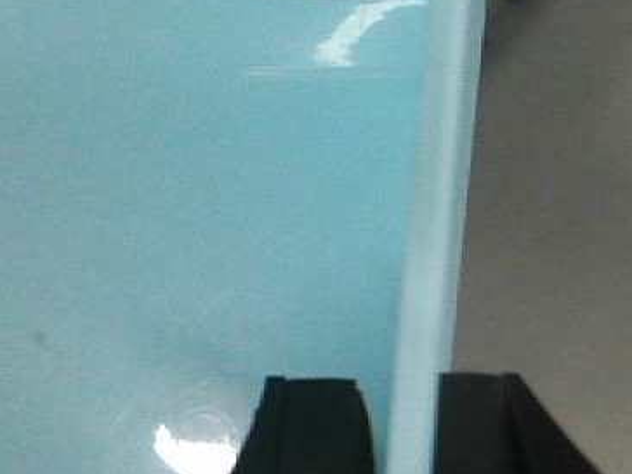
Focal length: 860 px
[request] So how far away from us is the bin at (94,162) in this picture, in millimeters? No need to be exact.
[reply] 207
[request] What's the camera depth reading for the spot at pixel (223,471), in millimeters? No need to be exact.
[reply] 180
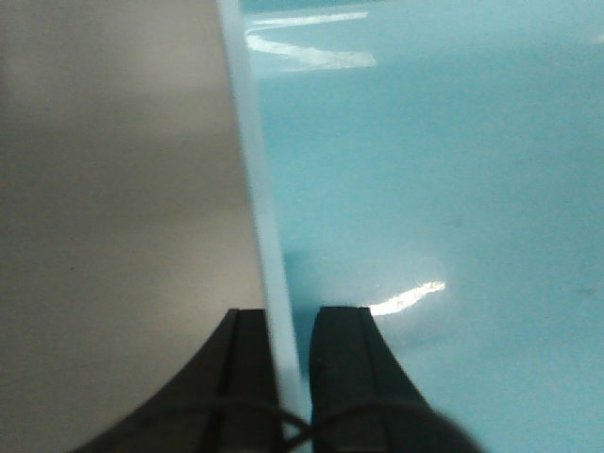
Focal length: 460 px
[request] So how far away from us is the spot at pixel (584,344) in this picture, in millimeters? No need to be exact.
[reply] 180
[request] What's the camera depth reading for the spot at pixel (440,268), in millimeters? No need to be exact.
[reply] 172
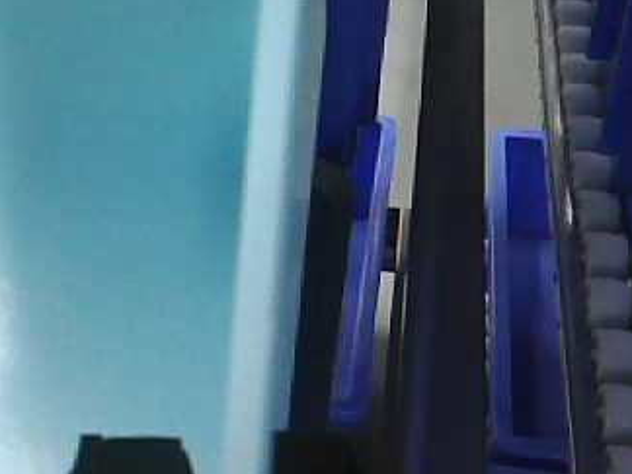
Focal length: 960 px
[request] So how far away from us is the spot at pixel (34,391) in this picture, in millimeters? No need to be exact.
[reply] 223
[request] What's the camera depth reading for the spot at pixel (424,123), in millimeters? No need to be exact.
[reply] 579
